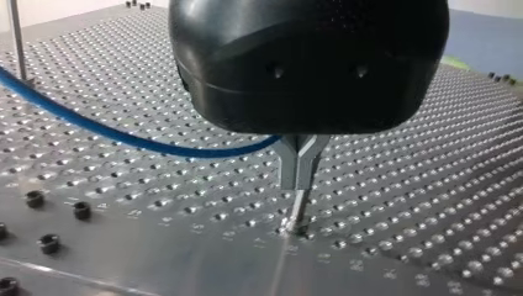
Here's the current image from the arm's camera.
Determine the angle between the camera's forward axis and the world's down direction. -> 62 degrees
